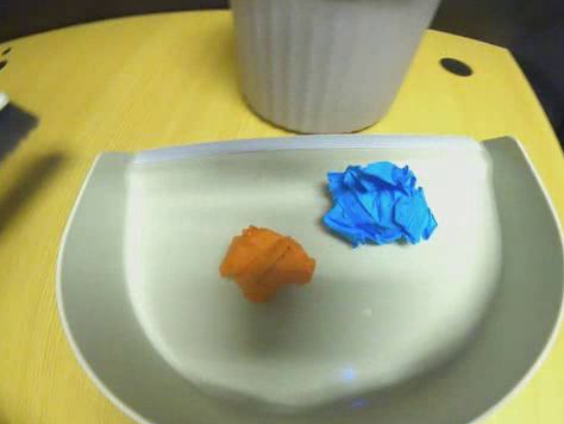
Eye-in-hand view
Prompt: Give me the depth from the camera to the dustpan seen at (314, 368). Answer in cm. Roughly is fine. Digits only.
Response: 16

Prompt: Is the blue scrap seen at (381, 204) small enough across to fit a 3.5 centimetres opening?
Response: nope

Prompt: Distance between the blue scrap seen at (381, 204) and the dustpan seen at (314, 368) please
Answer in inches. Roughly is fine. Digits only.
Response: 4

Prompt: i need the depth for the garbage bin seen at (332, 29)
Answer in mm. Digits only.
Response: 237

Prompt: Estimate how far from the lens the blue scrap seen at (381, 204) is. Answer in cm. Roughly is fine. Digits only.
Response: 18

